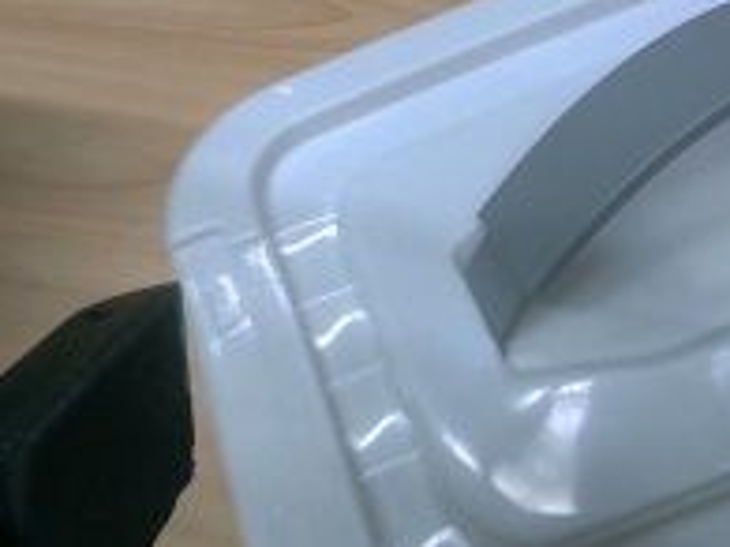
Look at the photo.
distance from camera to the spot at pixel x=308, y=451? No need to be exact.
161 millimetres
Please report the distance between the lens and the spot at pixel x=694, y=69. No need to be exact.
138 millimetres
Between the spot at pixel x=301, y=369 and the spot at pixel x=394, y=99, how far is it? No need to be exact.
76 millimetres
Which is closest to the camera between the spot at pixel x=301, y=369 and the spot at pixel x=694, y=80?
the spot at pixel x=694, y=80
